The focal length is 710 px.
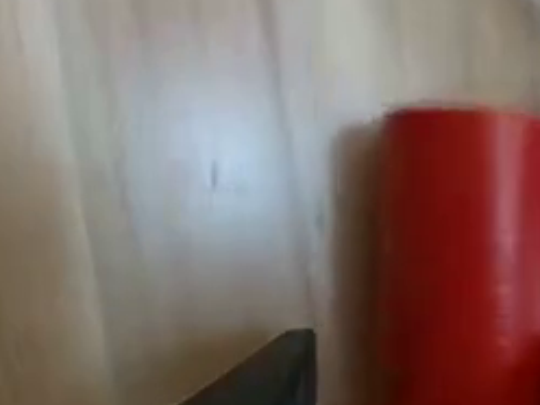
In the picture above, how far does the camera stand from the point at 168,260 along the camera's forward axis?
4.55 inches

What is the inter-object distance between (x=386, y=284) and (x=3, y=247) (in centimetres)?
5.7

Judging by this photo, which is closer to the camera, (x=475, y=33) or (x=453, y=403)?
(x=453, y=403)

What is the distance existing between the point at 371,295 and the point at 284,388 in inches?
1.73

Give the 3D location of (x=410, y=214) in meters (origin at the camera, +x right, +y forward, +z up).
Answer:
(0.021, 0.106, -0.002)

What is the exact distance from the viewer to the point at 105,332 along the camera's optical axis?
0.113 m

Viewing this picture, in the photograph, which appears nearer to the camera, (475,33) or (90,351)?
(90,351)

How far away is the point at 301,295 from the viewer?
12.1cm

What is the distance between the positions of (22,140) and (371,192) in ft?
0.185

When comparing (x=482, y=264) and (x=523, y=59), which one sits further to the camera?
(x=523, y=59)

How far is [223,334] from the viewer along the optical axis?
0.385 feet

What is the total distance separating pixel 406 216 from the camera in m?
0.106

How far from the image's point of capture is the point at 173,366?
11.5 cm

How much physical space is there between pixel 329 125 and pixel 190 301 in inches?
1.50

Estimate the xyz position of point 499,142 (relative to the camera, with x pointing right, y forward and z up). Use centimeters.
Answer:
(3.4, 10.1, 0.9)

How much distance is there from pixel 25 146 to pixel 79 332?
2.9 cm

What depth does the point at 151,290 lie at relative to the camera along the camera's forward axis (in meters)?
0.115

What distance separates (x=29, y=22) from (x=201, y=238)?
0.133ft

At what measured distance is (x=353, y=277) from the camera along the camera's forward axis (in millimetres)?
124

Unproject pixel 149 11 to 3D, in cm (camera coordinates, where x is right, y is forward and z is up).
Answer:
(-1.8, 11.7, 3.0)

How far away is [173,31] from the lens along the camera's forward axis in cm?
11.8
